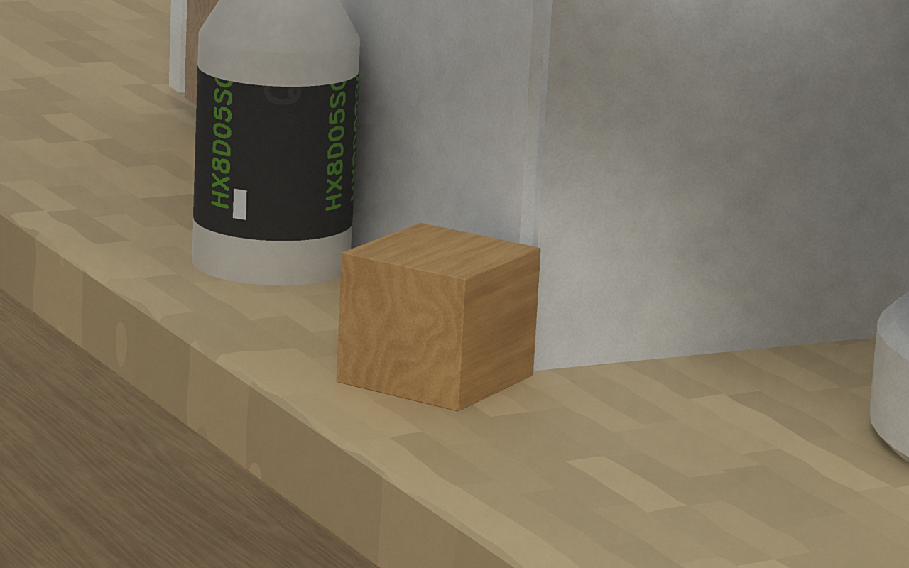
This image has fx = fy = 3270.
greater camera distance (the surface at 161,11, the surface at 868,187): the surface at 161,11
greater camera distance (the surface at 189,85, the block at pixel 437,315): the surface at 189,85
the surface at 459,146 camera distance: 101 centimeters
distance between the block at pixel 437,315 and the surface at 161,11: 55 centimeters
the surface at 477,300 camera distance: 94 centimeters
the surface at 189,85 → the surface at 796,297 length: 33 centimeters
